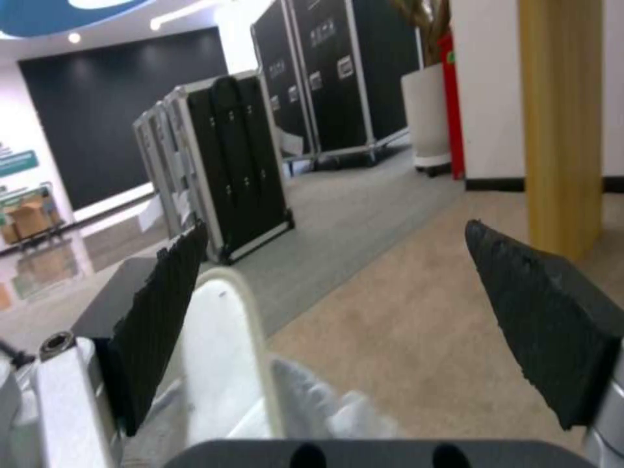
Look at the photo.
Q1. Is the spot at pixel 249,143 farther from the camera than the spot at pixel 578,247?
A1. yes

Q2. Need to know how much deeper the spot at pixel 354,104 is than the spot at pixel 460,93. [meters] Leave out the unit.
A2. 0.90

Q3. Which one is less deep in the scene, the spot at pixel 561,361 or the spot at pixel 465,207?
A3. spot at pixel 561,361

Q4. Check: the spot at pixel 400,260 nearer than 1 metre to camera?
A4. no

Q5. The spot at pixel 460,93 is how far from the spot at pixel 249,143 in meters? Leave out the unit.
A5. 1.05

